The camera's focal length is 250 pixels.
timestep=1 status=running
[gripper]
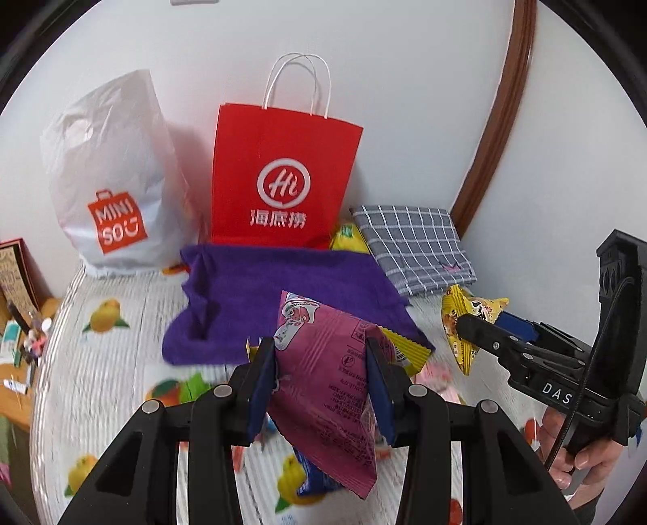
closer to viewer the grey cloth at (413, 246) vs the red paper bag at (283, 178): the red paper bag
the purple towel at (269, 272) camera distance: 42.7 centimetres
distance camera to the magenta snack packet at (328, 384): 10.0 centimetres
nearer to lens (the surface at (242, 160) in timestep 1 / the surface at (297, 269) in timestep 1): the surface at (242, 160) in timestep 1
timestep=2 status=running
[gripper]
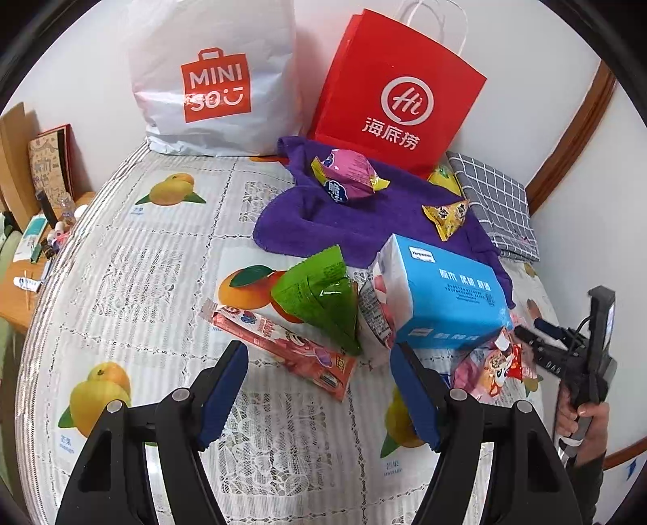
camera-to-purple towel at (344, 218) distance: 29.5 centimetres
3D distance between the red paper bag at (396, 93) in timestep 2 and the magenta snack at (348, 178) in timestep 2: 17.2 centimetres
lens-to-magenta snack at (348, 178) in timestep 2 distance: 26.9 centimetres
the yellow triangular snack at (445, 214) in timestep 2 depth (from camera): 34.4 centimetres
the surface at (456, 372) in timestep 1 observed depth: 34.8 centimetres
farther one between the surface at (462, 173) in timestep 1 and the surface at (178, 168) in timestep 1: the surface at (462, 173) in timestep 1
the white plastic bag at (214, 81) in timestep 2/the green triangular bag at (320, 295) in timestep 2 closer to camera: the green triangular bag
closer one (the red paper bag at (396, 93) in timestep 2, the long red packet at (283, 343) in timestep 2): the long red packet
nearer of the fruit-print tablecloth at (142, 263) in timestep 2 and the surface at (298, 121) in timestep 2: the fruit-print tablecloth at (142, 263) in timestep 2
